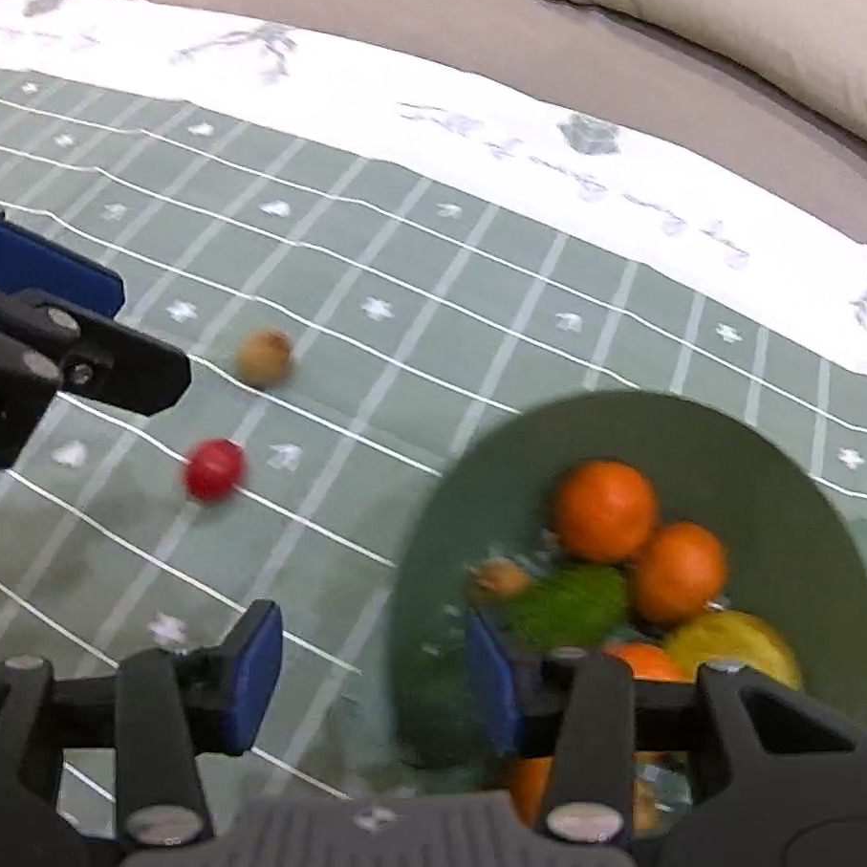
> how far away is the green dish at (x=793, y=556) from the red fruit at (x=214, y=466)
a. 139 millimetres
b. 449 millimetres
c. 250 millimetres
c.
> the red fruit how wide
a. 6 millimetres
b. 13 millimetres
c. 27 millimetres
c.
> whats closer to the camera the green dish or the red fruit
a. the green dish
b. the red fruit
a.
